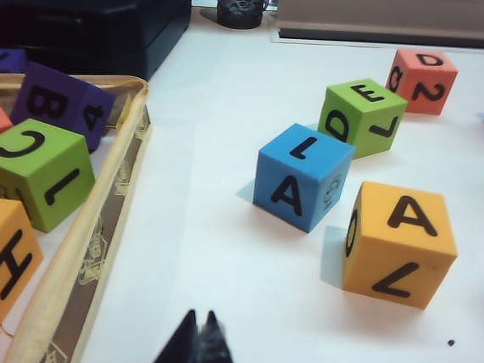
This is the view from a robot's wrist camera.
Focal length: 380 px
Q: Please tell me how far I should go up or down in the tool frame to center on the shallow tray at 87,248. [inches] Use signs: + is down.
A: 2
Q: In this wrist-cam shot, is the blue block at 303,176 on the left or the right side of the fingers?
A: right
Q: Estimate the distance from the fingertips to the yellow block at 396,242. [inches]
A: 6
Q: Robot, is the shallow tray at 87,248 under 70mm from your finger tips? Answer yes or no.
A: No
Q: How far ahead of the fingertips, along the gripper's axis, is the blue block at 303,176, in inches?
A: 6
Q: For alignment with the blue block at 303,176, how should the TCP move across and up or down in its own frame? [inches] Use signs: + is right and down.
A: 2, 2
